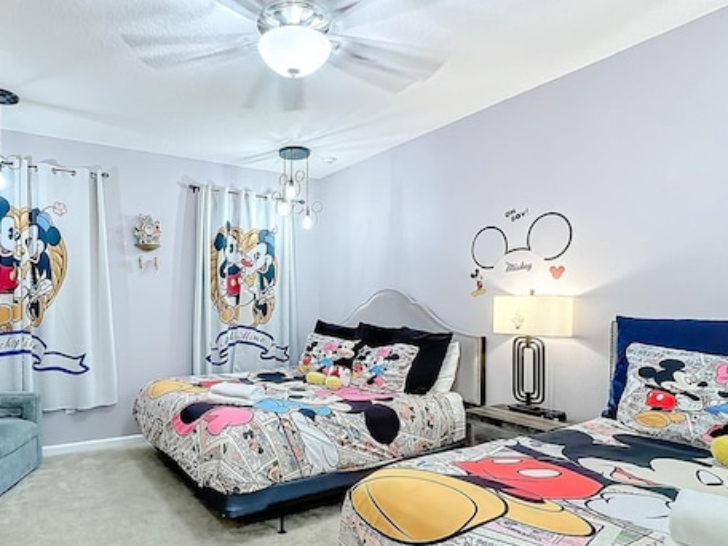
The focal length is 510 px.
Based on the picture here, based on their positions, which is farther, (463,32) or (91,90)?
(91,90)

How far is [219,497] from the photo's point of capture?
2524mm

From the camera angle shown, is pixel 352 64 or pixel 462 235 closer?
pixel 352 64

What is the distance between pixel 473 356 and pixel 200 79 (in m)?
2.49

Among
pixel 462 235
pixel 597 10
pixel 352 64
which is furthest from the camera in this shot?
pixel 462 235

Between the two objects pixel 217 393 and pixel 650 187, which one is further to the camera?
pixel 217 393

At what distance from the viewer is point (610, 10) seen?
240 centimetres

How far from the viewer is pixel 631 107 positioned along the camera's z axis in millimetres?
2791

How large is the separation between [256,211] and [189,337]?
136cm

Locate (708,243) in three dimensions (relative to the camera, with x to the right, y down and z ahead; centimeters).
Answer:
(164, -14, 247)

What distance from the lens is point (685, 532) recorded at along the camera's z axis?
3.43ft

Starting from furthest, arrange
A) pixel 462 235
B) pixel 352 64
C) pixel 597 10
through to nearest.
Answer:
pixel 462 235 → pixel 352 64 → pixel 597 10

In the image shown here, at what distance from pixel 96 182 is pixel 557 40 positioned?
3608 mm

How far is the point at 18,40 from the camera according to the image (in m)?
2.57

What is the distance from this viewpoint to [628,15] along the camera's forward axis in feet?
8.04

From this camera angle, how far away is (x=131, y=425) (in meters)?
4.33

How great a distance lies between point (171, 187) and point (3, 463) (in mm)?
2542

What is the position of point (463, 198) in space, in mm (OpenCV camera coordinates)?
(725, -537, 3761)

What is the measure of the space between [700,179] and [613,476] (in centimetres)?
163

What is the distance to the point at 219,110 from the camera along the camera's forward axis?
355 cm

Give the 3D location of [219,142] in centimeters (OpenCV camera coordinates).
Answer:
(-121, -108, 428)

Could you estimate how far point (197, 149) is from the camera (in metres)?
4.47

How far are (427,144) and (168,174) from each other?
7.66ft
